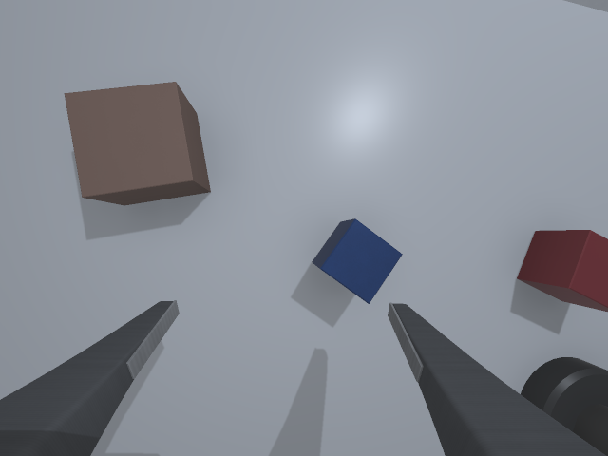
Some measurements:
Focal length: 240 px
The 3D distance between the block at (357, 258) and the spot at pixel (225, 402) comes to 0.138 metres.
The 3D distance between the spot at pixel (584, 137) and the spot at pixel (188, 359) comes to 0.364 metres.
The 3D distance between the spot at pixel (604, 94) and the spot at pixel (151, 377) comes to 0.428 metres.
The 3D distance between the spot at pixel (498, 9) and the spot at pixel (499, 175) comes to 0.139 metres.
